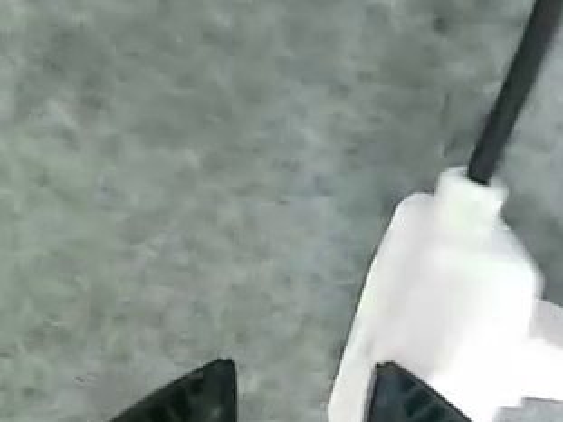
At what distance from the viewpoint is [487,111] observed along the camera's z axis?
0.137m

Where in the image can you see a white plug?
(453, 312)

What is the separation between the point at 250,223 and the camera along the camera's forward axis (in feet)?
0.484

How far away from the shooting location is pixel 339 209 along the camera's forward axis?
0.477ft

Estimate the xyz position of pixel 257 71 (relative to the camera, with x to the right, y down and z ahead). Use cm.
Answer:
(-0.4, -2.3, 13.8)

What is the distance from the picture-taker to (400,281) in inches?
5.35

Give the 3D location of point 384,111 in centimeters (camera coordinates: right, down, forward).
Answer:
(1.7, -1.7, 13.9)

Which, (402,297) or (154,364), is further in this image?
(154,364)

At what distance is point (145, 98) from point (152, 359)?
0.051 meters

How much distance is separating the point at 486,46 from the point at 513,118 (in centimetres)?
1.3

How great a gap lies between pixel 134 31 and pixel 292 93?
0.028 metres

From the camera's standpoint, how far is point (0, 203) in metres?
0.149

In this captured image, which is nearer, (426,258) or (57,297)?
(426,258)

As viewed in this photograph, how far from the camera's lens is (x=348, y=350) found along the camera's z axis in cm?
15.3

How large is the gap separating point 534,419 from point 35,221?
103 mm

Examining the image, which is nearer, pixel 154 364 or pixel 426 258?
pixel 426 258

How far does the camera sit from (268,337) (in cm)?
15.5

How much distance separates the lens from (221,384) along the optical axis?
120 millimetres
